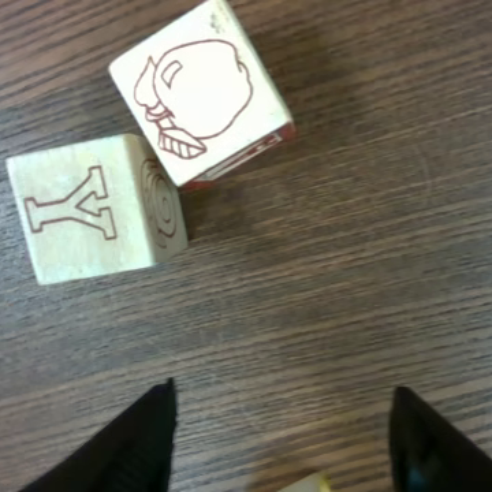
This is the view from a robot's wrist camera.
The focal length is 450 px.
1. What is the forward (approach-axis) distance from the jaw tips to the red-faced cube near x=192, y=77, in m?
0.03 m
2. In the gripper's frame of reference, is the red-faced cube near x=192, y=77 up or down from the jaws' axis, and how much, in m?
0.06 m up
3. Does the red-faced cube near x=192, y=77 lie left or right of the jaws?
Left
